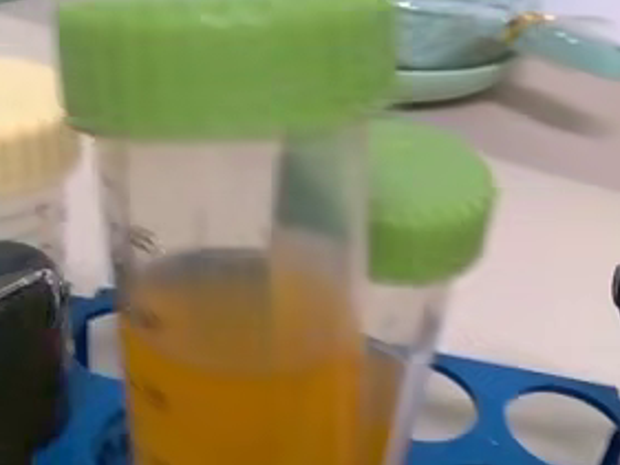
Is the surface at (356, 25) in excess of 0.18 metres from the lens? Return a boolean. False
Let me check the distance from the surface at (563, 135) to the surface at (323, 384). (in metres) 0.415 metres.
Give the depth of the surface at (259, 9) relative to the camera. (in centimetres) 7.9 centimetres.
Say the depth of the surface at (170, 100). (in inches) 3.1 inches.
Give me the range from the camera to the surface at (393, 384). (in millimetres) 150 millimetres.
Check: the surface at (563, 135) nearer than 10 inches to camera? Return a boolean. False
